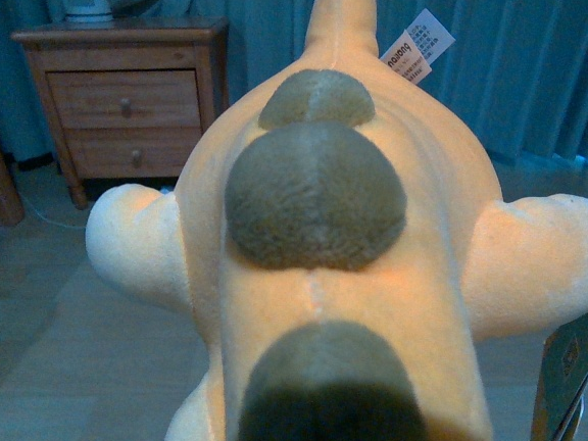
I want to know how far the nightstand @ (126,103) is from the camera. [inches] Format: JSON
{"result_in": 43.7}
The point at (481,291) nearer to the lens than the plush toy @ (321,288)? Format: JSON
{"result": false}
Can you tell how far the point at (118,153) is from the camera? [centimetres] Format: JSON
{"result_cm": 118.1}
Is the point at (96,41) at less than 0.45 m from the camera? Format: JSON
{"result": false}
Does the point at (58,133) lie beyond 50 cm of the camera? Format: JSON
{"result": true}
